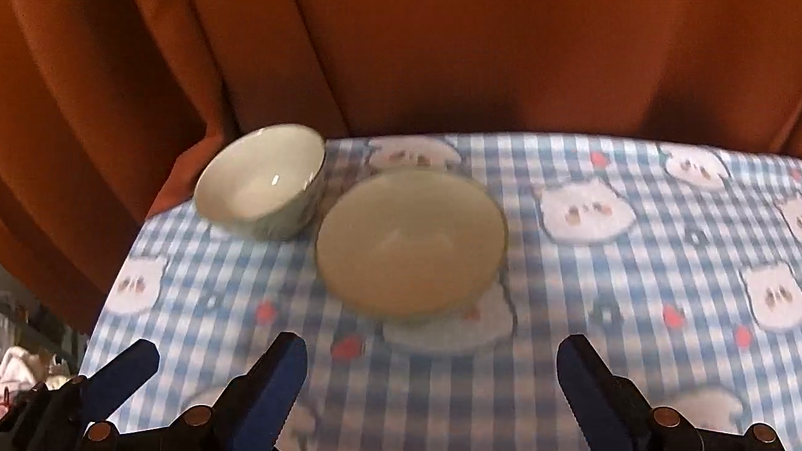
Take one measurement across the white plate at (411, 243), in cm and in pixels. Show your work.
Actual size ≈ 12.2 cm
Edges: (316, 244), (505, 244)
Apparent size = 505 - 316 = 189 px
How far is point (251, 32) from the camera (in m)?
0.28
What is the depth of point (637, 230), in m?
0.32
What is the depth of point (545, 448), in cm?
21.2
